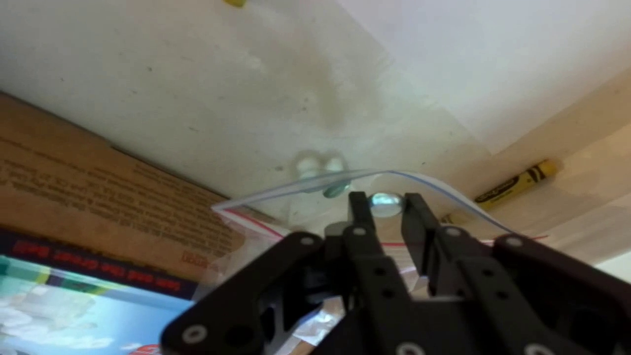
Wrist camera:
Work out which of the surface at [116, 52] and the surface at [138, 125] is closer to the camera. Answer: the surface at [116, 52]
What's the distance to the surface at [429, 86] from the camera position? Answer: 6.4 inches
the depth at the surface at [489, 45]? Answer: 6.0 inches
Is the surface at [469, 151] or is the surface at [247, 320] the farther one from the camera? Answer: the surface at [469, 151]
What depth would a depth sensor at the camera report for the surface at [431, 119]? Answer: 7.0 inches
